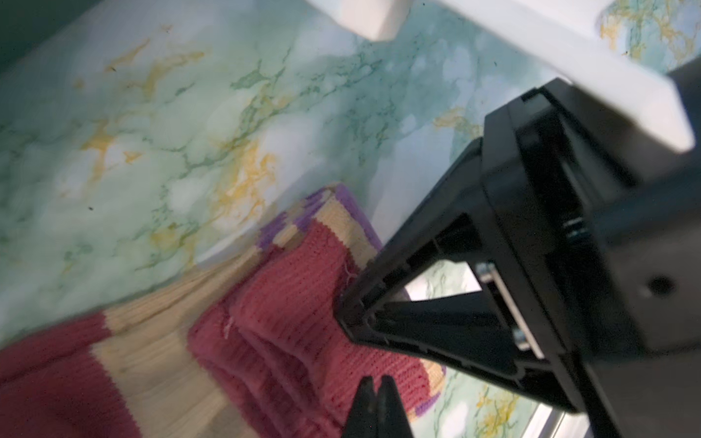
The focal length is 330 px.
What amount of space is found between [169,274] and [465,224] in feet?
0.343

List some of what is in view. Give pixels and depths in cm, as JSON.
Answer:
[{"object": "tan leg", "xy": [148, 390], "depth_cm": 11.4}]

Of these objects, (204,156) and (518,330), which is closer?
(518,330)

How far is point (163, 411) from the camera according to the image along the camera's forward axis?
0.377ft

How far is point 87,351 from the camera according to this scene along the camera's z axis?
10.9 centimetres

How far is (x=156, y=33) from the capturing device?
4.86 inches

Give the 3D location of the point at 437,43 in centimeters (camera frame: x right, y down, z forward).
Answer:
(4.4, -8.3, 15.9)

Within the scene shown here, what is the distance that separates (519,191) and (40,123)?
5.73 inches

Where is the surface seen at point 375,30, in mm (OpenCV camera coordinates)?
(6, -41, 73)

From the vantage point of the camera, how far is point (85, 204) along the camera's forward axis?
0.117 m

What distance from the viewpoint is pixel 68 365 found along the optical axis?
10.7 centimetres

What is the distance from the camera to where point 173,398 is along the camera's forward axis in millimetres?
116

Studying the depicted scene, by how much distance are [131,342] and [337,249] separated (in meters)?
0.072

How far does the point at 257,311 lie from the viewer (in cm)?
11.5

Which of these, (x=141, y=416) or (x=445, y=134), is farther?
(x=445, y=134)

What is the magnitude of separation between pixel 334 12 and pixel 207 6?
0.286ft

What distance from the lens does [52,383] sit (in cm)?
10.6

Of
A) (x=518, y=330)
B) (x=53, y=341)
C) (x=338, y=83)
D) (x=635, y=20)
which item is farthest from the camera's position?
(x=635, y=20)
